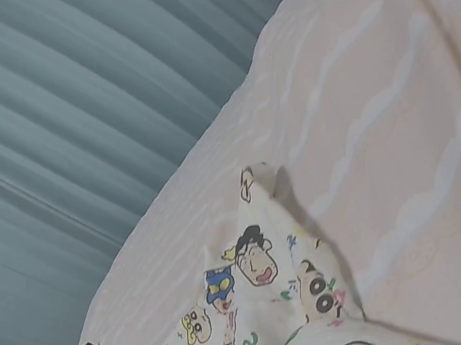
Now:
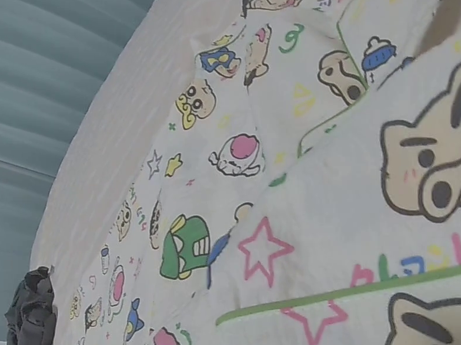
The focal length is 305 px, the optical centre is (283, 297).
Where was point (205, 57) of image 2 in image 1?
[210, 278]
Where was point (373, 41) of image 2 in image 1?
out of view
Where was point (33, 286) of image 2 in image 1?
out of view
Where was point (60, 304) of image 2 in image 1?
out of view
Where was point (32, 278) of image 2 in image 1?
out of view
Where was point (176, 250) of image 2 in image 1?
out of view
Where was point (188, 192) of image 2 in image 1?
out of view
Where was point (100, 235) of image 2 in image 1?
out of view
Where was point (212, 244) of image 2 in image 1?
out of view
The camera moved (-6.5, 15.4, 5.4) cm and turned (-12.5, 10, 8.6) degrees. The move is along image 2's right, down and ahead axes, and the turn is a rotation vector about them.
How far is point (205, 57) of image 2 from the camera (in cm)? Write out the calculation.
Same point in image 1: (210, 278)
Lens distortion: too large to triangulate
Depth by eye ≈ 23.2 cm
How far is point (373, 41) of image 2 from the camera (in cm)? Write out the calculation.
Same point in image 1: out of view, so can't triangulate
Depth by eye ≈ 11.7 cm
